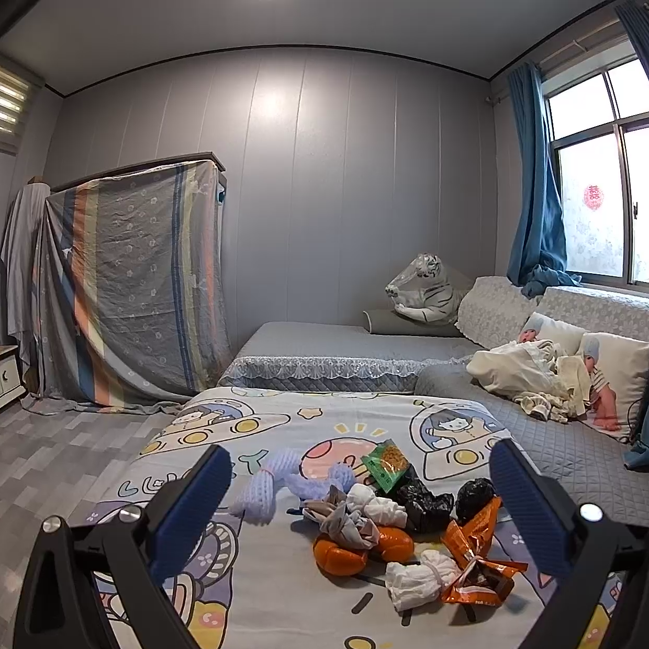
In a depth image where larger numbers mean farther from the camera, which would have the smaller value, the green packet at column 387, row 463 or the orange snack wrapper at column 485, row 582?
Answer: the orange snack wrapper
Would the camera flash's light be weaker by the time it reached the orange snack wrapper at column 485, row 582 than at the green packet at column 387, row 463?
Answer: no
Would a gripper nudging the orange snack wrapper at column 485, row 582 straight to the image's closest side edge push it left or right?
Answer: right
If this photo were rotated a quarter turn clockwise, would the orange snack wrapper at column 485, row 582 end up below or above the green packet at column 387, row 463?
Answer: below
